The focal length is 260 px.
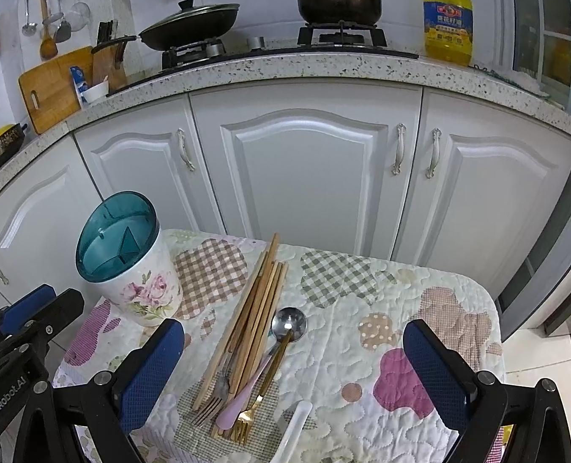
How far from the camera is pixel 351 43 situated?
0.518 metres

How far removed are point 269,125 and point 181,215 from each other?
0.377 meters

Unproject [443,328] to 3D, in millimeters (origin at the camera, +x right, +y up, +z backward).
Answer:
(191, -114, -255)

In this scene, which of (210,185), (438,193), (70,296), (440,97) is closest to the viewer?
(70,296)

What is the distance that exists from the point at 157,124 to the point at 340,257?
0.481 m

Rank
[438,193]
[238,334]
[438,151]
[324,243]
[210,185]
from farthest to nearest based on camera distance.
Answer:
1. [324,243]
2. [210,185]
3. [438,193]
4. [438,151]
5. [238,334]

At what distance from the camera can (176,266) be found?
15.01 inches

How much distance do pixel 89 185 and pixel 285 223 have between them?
0.643 metres

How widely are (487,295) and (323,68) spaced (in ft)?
1.391

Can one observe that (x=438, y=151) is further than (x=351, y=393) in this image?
Yes

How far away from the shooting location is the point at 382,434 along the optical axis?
0.590 feet

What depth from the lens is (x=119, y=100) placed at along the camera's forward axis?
1.451ft

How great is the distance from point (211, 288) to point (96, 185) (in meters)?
0.655

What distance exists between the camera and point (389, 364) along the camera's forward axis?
0.237m

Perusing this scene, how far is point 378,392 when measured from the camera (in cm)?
21.6

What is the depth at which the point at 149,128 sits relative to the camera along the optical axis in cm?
51.1

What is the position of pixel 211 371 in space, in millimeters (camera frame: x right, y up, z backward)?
(-83, -152, -247)

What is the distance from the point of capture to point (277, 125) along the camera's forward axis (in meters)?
0.468

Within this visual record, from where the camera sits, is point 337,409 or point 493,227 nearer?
point 337,409

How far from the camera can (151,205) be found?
27.7cm

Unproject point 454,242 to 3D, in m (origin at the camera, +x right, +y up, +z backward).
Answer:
(0.423, -0.022, -0.556)

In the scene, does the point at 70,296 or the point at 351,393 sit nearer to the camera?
the point at 70,296

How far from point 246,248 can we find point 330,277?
5.32 inches
